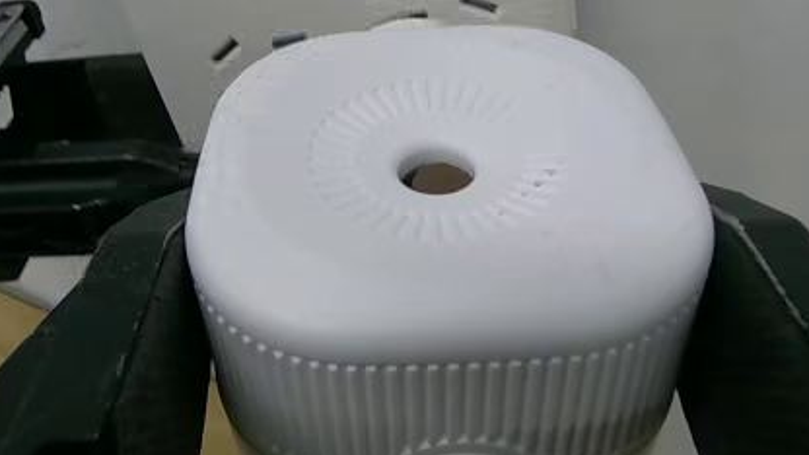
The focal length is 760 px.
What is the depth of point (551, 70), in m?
0.10
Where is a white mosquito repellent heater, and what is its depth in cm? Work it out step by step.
Position in the image: (450, 224)
Edge pixels: (203, 302), (702, 282)
Size in pixels = sqrt((702 - 203)^2 + (302 - 282)^2) = 499 px
True size: about 4.8 cm
Distance from the camera = focal length * true size / size in pixels = 760 * 4.8 / 499 = 7.3 cm
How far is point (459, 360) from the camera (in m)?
0.07
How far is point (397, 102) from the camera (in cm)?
9.4
